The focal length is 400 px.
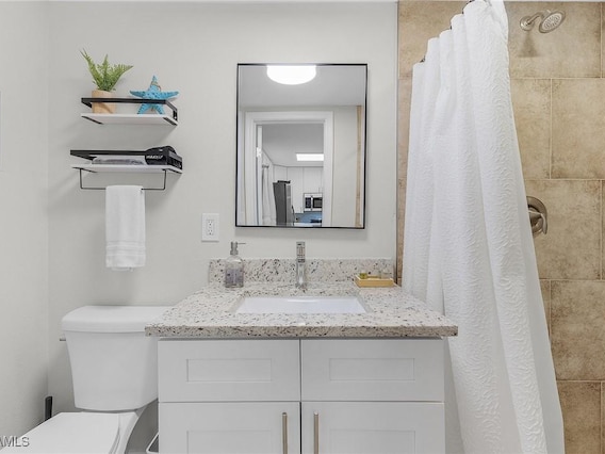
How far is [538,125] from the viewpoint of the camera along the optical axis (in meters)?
1.79

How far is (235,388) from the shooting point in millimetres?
1126

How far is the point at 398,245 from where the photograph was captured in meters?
1.82

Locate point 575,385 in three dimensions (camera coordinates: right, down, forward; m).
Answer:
(1.21, 0.70, 1.80)

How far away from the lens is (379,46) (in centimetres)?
182

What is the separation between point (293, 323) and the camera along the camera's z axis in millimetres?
1105

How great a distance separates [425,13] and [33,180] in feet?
6.11

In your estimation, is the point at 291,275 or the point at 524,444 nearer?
the point at 524,444

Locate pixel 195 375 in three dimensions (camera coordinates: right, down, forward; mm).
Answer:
(-301, 418, 1127)

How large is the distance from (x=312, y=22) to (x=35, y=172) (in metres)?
1.38

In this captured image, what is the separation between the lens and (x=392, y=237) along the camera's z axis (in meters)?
1.83

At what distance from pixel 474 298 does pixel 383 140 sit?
0.85m

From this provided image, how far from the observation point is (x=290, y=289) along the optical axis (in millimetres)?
1659

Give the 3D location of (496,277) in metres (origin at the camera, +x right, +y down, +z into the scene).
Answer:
(0.58, 0.15, 1.22)

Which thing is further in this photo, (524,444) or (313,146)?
(313,146)

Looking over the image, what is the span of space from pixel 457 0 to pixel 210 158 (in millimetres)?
1297

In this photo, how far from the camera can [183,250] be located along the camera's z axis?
182 cm

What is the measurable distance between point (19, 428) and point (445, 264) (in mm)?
1815

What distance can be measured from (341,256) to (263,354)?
2.60 feet

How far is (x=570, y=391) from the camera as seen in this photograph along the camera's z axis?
1.80 meters

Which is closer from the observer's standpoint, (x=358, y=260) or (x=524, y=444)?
(x=524, y=444)
